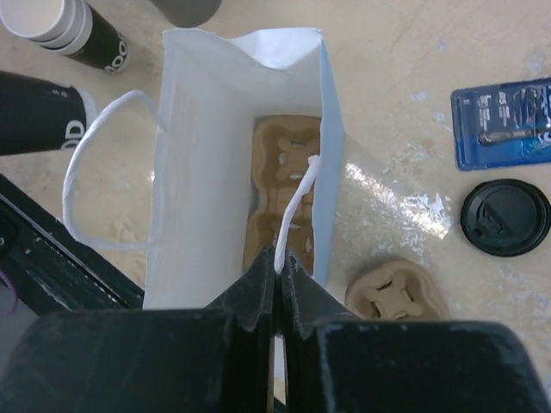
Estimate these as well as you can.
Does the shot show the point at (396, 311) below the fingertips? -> yes
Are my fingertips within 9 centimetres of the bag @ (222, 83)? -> no
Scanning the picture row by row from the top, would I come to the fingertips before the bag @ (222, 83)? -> no
